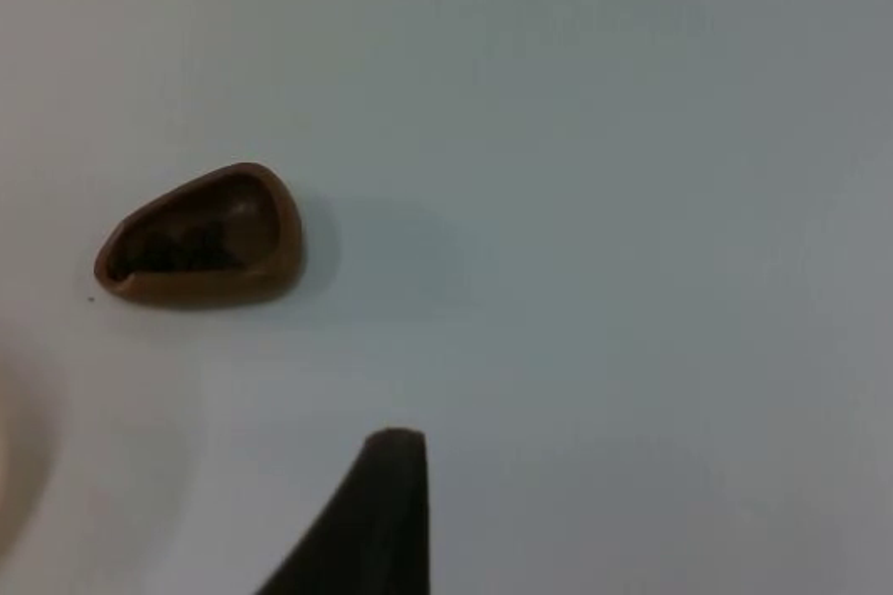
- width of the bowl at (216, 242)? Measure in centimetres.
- about 9.3 cm
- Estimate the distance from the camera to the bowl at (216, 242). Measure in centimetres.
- about 49.5 cm
